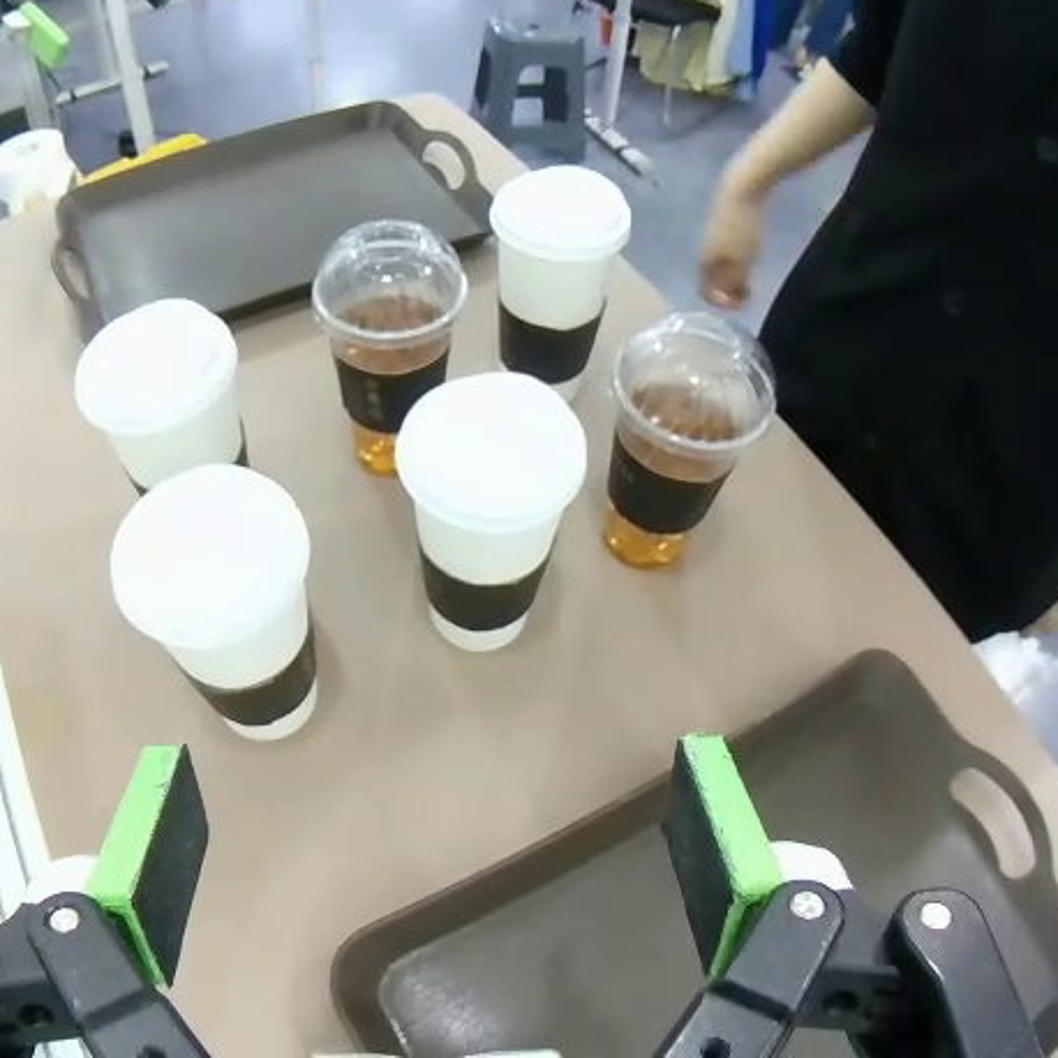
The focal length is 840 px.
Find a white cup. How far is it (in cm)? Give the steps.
Location: (490, 507)
Opposite edges: (414, 511), (564, 511)
Size in pixels = 564 - 414 = 150 px
Physical size: about 7.0 cm
Depth = focal length * physical size / size in pixels = 840 * 7.0 / 150 = 39.2 cm
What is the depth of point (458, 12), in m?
3.211
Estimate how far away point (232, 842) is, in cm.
43.4
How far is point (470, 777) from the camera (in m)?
0.460
